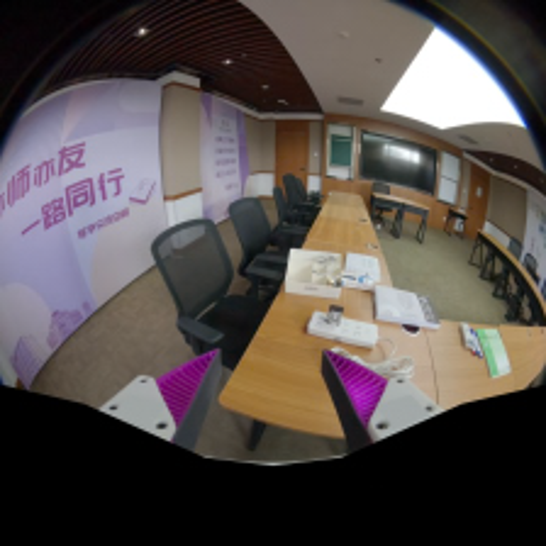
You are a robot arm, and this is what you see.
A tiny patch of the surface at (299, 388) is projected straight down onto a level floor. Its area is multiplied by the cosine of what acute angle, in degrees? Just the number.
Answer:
0
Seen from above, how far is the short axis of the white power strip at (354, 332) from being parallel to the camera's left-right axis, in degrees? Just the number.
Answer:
71
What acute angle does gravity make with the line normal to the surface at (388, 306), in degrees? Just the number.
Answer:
1
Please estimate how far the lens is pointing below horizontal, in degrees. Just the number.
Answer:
31
